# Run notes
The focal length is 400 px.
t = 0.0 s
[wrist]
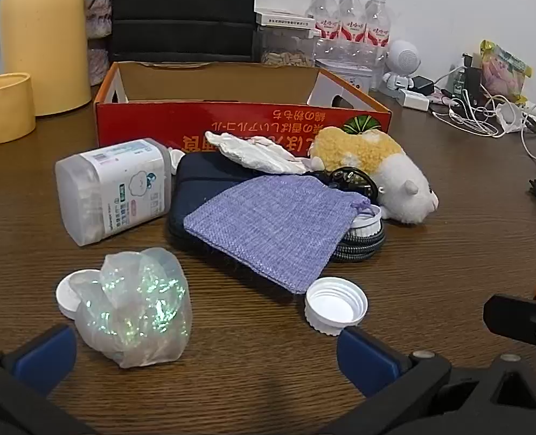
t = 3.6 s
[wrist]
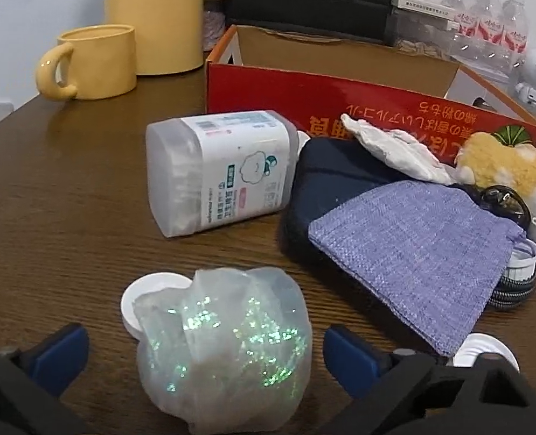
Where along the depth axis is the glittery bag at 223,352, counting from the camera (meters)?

About 0.114 m

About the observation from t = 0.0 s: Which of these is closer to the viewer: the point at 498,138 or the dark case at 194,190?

The dark case at 194,190

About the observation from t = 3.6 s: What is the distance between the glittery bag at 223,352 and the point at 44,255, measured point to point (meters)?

About 0.154 m

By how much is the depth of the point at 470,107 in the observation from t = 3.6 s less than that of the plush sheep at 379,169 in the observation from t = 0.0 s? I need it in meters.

0.071 m

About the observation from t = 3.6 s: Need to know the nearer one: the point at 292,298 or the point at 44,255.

The point at 292,298

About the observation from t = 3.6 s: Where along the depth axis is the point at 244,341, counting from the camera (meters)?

About 0.117 m

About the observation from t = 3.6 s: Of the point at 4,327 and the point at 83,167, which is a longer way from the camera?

The point at 83,167

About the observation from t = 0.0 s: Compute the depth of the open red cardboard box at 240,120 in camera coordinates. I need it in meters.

About 0.405 m

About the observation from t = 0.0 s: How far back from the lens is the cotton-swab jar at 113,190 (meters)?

About 0.274 m

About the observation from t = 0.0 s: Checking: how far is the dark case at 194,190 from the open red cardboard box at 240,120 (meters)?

About 0.120 m

